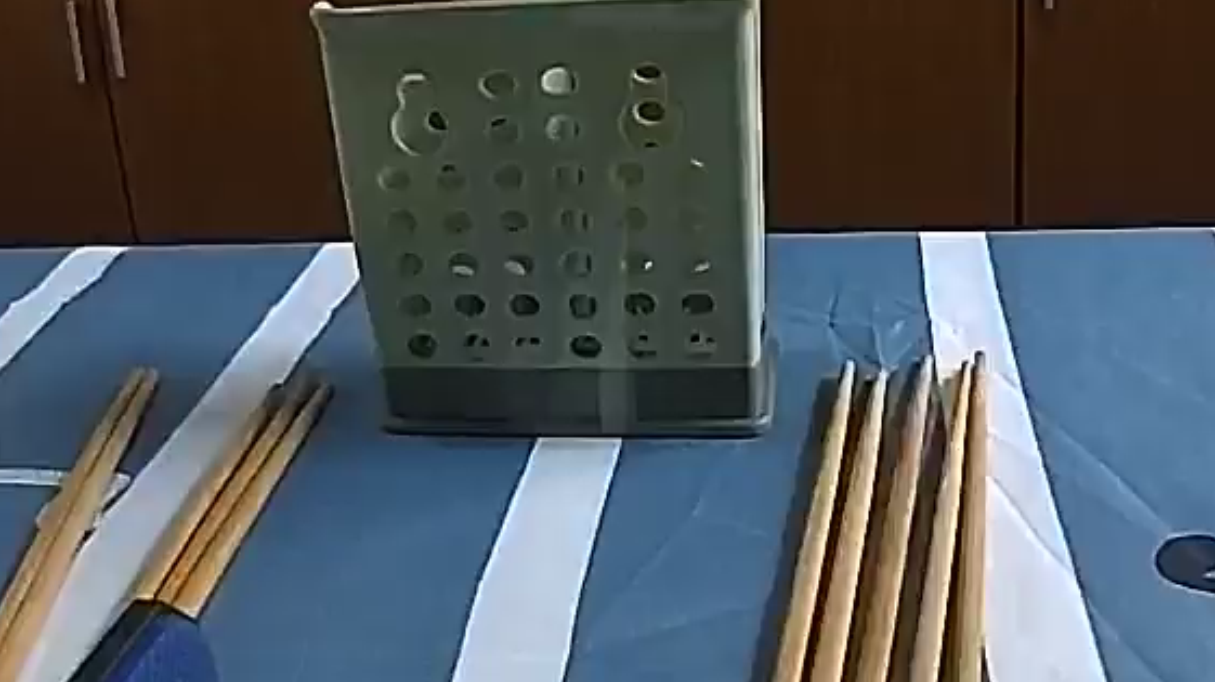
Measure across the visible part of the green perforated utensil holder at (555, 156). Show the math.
Physical size ≈ 13.0 cm
Edges: (347, 199), (760, 190)
Size in the image = sqrt((760 - 347)^2 + (199 - 190)^2) = 413 px
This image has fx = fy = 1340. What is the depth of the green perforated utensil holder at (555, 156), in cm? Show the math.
Depth = focal length * physical size / size in the image = 1340 * 13.0 / 413 = 42.2 cm
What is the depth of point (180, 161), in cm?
160.1
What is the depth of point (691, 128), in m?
0.393
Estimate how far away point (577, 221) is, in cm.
40.8
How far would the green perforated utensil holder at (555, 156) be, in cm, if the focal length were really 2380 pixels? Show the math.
Depth = focal length * physical size / size in the image = 2380 * 13.0 / 413 = 74.9 cm
